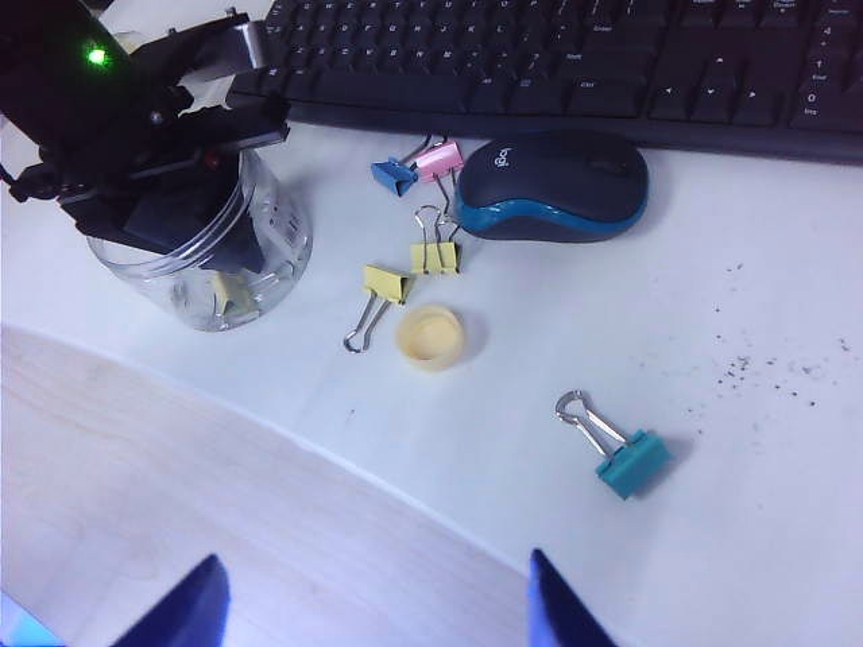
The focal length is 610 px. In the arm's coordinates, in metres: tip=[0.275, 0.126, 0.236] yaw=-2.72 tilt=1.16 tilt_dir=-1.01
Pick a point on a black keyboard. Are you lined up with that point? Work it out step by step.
Black keyboard: at (759, 77)
Going straight down, the gripper lands: below the image
Gap right in the image: about 0.125 m
Gap up in the image: about 0.243 m
Image right, in the arm's axes = (cos(yaw), sin(yaw)) = (cos(-2.72), sin(-2.72)) = (-0.912, -0.409)
Image up, in the arm's axes = (-sin(yaw), cos(yaw)) = (0.409, -0.912)
Move = gap right * image right + gap up * image up = 0.125 * (-0.912, -0.409) + 0.243 * (0.409, -0.912) = (-0.015, -0.273) m
Goal = tip + move = (0.275, 0.126) + (-0.015, -0.273) = (0.260, -0.147) m
Length of the move = sqrt((-0.015)^2 + (-0.273)^2) = 0.273 m
Lined up (within 0.02 m)? 0.273 >= 0.02, so no
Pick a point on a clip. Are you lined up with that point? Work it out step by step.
Clip: at (639, 457)
Going straight down, the gripper lands: below the image
Gap right in the image: about 0.043 m
Gap up in the image: about 0.068 m
Image right, in the arm's axes = (cos(yaw), sin(yaw)) = (cos(-2.72), sin(-2.72)) = (-0.912, -0.409)
Image up, in the arm's axes = (-sin(yaw), cos(yaw)) = (0.409, -0.912)
Move = gap right * image right + gap up * image up = 0.043 * (-0.912, -0.409) + 0.068 * (0.409, -0.912) = (-0.011, -0.080) m
Goal = tip + move = (0.275, 0.126) + (-0.011, -0.080) = (0.264, 0.046) m
Length of the move = sqrt((-0.011)^2 + (-0.080)^2) = 0.081 m
Lined up (within 0.02 m)? 0.081 >= 0.02, so no
